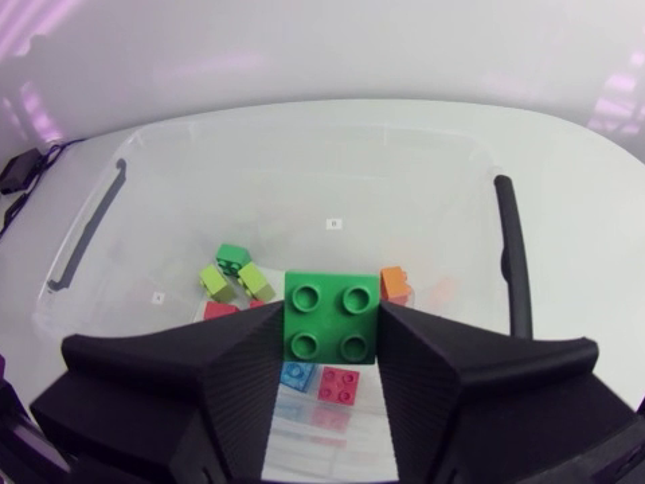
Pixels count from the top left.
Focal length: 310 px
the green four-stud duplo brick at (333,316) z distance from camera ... 10 centimetres.
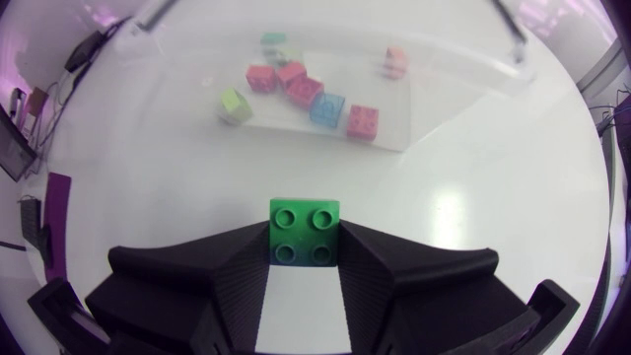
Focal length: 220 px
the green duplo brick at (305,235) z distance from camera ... 10 centimetres.
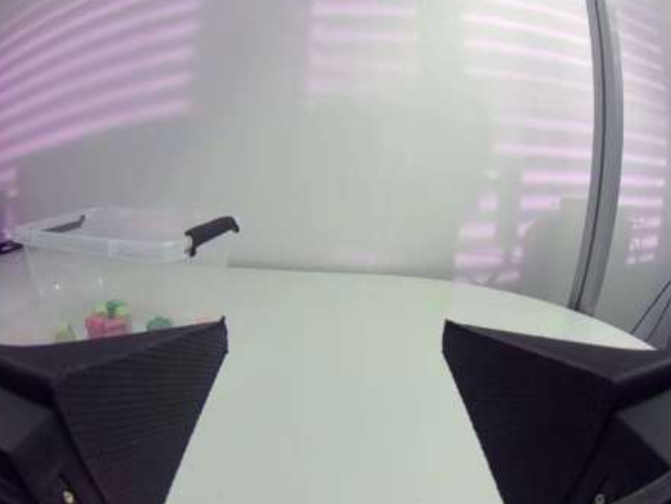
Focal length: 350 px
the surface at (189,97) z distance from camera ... 72 centimetres.
